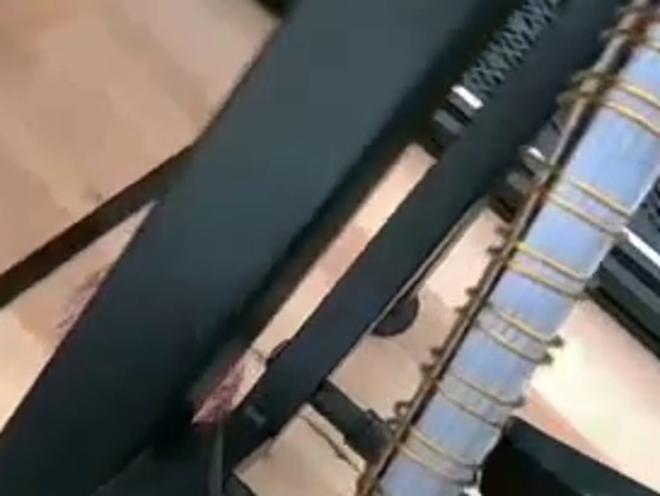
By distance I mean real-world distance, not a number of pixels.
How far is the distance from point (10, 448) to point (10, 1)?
311 millimetres

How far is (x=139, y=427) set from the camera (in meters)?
0.09

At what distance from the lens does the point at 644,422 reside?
314 mm

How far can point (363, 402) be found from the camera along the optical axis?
0.29 m

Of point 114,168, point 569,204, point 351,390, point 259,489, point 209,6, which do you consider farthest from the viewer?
point 209,6

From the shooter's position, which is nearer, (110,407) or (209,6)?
(110,407)

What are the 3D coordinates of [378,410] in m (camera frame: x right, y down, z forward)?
(0.018, 0.061, 0.294)

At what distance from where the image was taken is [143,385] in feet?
0.30

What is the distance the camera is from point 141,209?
0.31 m

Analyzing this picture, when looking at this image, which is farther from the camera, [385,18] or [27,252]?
[27,252]

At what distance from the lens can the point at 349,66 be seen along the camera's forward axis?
0.283 ft

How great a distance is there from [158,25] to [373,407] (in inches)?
7.93

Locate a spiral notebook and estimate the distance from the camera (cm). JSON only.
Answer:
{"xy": [513, 335], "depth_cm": 8.2}

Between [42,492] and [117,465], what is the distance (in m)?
0.01

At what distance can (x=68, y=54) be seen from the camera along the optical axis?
13.63 inches

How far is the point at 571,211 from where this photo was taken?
0.267 feet

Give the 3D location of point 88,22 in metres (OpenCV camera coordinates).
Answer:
(-0.110, -0.102, 0.358)

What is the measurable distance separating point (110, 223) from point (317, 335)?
0.16m
